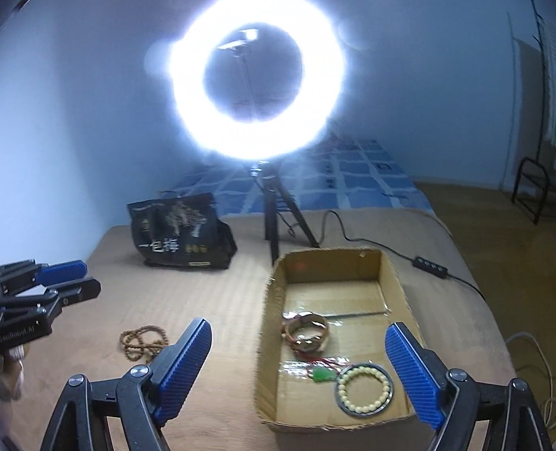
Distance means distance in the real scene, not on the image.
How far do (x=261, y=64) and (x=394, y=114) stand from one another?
1427mm

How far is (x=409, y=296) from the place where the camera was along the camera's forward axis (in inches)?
13.67

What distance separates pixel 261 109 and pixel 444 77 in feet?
5.27

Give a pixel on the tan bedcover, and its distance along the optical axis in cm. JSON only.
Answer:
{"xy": [222, 295], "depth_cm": 41.8}

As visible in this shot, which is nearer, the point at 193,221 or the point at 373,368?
the point at 373,368

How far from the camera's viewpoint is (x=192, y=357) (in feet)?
0.28

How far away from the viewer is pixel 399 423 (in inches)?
7.30

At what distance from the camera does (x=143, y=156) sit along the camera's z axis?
883 mm

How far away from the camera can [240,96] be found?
0.36 meters

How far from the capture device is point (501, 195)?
1.33m

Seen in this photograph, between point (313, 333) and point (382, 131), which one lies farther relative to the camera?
point (382, 131)

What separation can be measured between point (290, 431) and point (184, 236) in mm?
399

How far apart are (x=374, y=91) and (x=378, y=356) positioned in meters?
1.57

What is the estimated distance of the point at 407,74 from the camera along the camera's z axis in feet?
4.02

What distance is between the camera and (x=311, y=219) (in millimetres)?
604

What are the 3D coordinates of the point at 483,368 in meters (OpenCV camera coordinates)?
(0.279, 0.186, 0.205)

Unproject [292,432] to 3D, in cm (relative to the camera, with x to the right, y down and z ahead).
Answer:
(1.2, 22.5, 20.2)

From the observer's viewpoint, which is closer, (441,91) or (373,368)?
(373,368)
